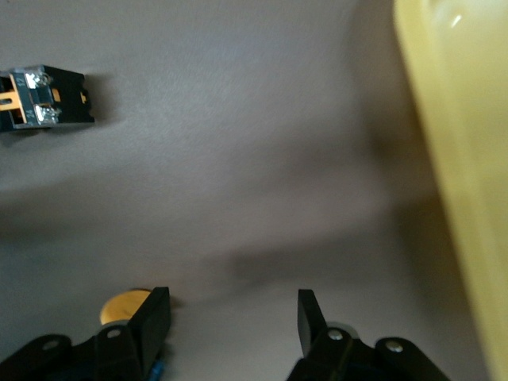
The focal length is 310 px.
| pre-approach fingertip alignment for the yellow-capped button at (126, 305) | left 7.2 centimetres, then down 1.7 centimetres |
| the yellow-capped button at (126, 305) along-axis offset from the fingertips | 3.0 centimetres |
